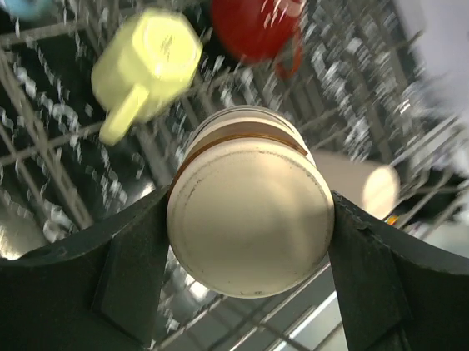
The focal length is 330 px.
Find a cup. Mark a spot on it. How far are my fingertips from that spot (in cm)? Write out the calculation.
Where the fingertips would meet: at (250, 196), depth ≈ 14.9 cm
Cup: at (257, 6), depth ≈ 37.1 cm
Forward = object depth − fingertip depth = 37.1 − 14.9 = 22.2 cm
Right of the fingertips ≈ 0.6 cm
Down from the fingertips ≈ -19.0 cm
Distance = √(forward² + right² + down²) = √(22.2² + 0.6² + (-19.0)²) = 29.2 cm
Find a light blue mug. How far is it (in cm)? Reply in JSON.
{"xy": [24, 7], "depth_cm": 28.3}
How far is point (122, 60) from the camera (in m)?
0.273
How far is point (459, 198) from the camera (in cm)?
46.3
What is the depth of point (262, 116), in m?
0.162
